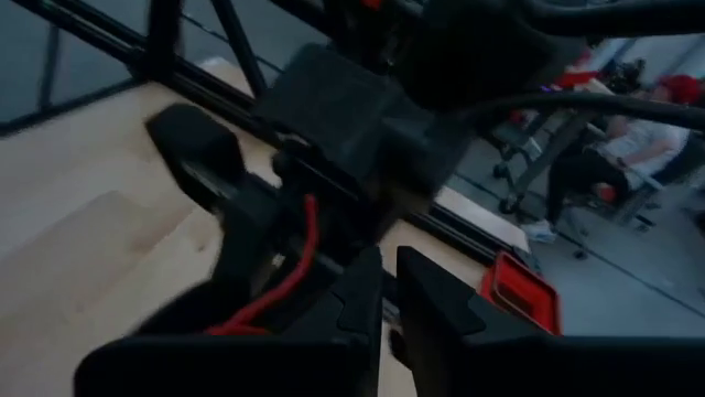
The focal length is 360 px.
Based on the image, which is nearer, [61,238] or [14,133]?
[61,238]

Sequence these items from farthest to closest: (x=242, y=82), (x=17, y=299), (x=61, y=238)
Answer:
(x=242, y=82) → (x=61, y=238) → (x=17, y=299)

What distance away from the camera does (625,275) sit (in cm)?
273.9

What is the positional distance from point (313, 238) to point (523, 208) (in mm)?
2830

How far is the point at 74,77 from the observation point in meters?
0.492

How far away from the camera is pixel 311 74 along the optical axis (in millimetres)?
121

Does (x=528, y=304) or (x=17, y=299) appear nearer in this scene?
(x=17, y=299)

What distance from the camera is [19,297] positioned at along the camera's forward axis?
283 mm

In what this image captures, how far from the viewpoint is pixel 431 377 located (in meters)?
0.075

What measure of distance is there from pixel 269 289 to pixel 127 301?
23.7 cm

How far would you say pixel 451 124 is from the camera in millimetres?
119

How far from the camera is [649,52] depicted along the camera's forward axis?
145.75 inches

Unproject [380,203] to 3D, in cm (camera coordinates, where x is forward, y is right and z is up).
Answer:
(14.7, 1.0, -0.1)

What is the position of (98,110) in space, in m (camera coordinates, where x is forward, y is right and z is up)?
(0.462, -0.338, 0.117)

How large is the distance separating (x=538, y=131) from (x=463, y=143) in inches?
122.69

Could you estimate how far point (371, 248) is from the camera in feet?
0.318

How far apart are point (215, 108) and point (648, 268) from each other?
3.717 metres
